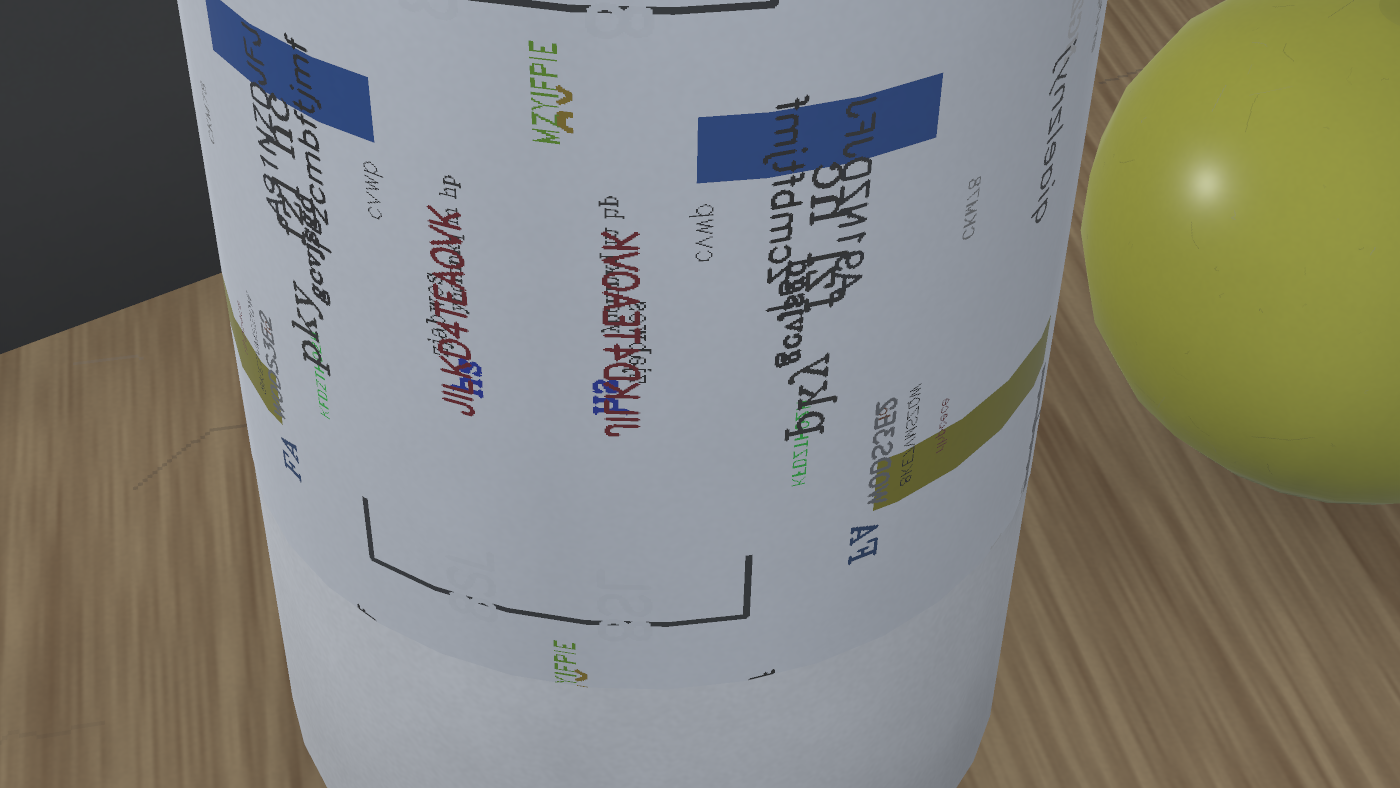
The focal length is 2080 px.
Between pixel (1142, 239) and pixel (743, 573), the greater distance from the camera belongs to pixel (1142, 239).
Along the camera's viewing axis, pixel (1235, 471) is 27 centimeters out.
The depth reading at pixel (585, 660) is 20 centimeters.
